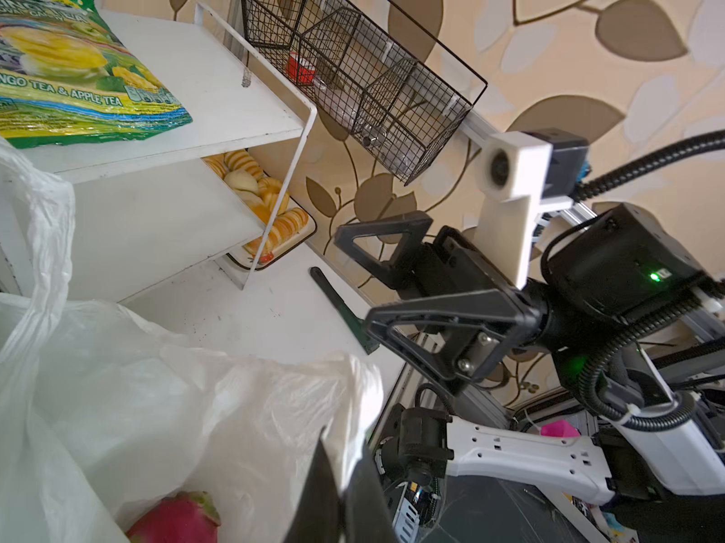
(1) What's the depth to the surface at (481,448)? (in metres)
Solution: 0.421 m
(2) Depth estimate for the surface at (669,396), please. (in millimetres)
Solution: 266 mm
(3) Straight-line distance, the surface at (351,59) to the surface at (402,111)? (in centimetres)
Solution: 12.6 cm
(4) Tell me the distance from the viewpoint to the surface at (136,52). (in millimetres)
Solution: 281 mm
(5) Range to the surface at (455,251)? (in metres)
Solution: 0.222 m
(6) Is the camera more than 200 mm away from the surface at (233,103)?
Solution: yes
